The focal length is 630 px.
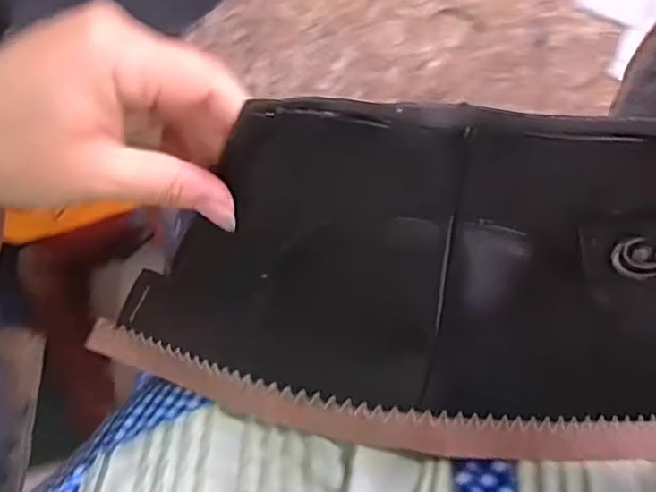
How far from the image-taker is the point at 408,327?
0.233 meters

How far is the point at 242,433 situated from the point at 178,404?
34mm

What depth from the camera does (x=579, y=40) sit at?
1.321ft

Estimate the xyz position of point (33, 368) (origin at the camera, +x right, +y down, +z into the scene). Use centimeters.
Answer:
(-38.1, 15.8, 79.9)

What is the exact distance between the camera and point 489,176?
21.7 centimetres

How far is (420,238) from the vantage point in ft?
0.742

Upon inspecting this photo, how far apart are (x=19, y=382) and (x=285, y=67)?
0.605 meters

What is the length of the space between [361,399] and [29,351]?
69.0cm

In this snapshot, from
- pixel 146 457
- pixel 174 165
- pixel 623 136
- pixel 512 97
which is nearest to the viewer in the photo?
pixel 623 136

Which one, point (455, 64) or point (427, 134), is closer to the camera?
point (427, 134)

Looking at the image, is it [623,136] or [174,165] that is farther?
[174,165]

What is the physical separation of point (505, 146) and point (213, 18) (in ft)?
0.917

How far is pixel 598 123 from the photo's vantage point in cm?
20.8

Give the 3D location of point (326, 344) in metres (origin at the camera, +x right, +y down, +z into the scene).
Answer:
(-0.001, 0.038, 0.244)

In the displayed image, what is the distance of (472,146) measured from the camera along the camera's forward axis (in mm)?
214

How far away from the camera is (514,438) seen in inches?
9.59

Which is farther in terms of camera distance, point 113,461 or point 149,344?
point 149,344

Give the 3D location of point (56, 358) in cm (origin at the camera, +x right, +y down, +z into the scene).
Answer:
(-35.4, 14.7, 80.7)

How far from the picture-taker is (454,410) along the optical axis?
23.8cm

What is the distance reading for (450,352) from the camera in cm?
23.1

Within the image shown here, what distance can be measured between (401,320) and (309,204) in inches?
2.15

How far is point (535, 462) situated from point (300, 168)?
14.4cm

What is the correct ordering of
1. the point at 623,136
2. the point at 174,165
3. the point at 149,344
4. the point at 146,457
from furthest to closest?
the point at 149,344 > the point at 146,457 > the point at 174,165 > the point at 623,136
